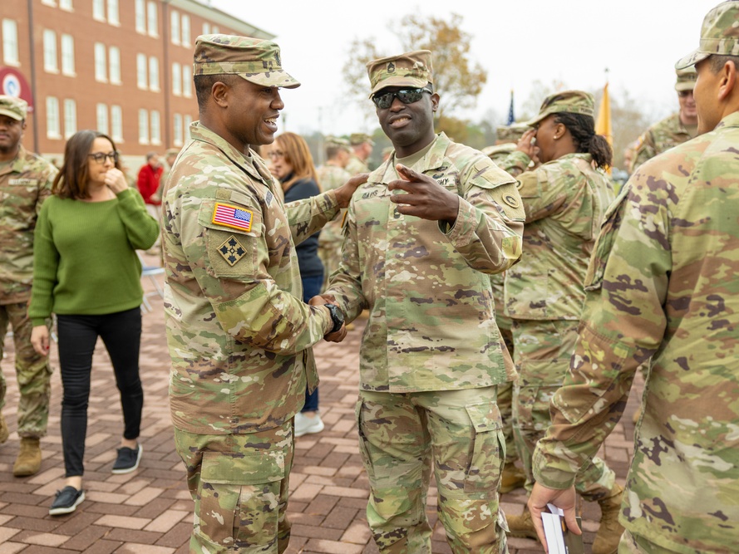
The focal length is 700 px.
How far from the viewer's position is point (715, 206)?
171 cm

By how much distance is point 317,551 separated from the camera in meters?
3.59

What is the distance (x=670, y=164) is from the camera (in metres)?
1.78

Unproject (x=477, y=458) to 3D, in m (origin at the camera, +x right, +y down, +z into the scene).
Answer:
(0.41, 0.69, 2.70)

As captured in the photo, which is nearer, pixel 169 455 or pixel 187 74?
pixel 169 455

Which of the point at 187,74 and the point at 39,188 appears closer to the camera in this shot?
the point at 39,188

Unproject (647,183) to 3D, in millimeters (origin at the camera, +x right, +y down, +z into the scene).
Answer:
(703, -236, 1792)

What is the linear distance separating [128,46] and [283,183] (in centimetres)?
3811

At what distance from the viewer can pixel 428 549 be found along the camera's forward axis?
2.99 metres

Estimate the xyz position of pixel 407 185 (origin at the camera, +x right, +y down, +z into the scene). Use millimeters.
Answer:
(128, -306, 2355)

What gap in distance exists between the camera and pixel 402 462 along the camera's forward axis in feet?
9.62

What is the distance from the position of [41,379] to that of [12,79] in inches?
488

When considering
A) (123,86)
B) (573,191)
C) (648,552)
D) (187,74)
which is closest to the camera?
(648,552)

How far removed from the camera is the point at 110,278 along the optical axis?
4.18 metres

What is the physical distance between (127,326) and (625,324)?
332 cm

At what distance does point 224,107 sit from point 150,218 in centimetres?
179

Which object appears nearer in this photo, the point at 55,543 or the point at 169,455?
the point at 55,543

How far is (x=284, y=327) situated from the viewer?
247cm

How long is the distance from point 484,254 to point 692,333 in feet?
2.82

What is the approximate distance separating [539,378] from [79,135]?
296cm

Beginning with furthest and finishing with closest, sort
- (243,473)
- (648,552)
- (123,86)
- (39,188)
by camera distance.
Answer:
(123,86) > (39,188) > (243,473) > (648,552)

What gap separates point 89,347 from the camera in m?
4.19

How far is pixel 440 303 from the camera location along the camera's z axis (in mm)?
2807
